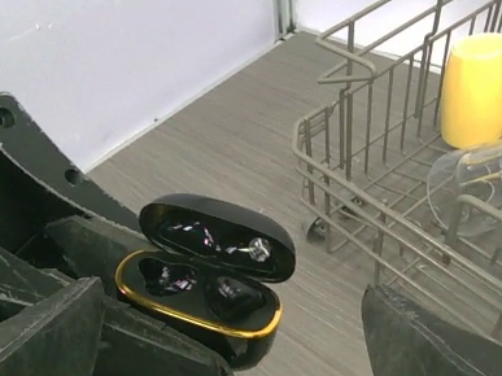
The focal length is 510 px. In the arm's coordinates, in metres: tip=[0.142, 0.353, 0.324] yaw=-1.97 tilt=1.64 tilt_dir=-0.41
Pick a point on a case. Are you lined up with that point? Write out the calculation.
Case: at (199, 284)
Going straight down, the gripper lands at: (234, 312)
Gap right in the picture ≈ -0.012 m
Gap up in the picture ≈ 0.012 m
Picture right, in the arm's axes = (cos(yaw), sin(yaw)) = (cos(-1.97), sin(-1.97)) = (-0.389, -0.921)
Picture up, in the arm's axes = (-sin(yaw), cos(yaw)) = (0.921, -0.389)
Move = gap right × picture right + gap up × picture up = -0.012 × (-0.389, -0.921) + 0.012 × (0.921, -0.389) = (0.016, 0.006) m
New position = tip + move = (0.142, 0.353) + (0.016, 0.006) = (0.158, 0.359) m
Distance to move = √(0.016² + 0.006²) = 0.017 m
Lined up (within 0.02 m)? 0.017 < 0.02, so yes
